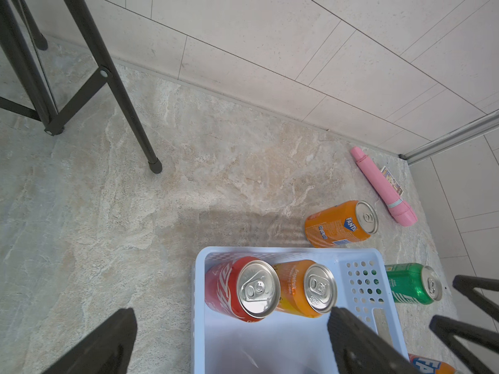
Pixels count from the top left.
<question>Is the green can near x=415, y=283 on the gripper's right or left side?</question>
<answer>right</answer>
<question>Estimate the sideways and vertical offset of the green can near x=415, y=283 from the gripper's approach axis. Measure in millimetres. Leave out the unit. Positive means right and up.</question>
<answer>(300, -186)</answer>
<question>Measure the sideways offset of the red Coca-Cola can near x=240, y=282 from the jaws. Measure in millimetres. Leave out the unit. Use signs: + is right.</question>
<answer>8</answer>
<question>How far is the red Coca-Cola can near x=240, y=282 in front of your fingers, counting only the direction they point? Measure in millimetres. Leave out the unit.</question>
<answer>92</answer>
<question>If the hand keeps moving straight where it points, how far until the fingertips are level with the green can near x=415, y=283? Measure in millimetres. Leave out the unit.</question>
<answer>182</answer>
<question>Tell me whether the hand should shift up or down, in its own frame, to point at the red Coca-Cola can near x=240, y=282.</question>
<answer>down</answer>
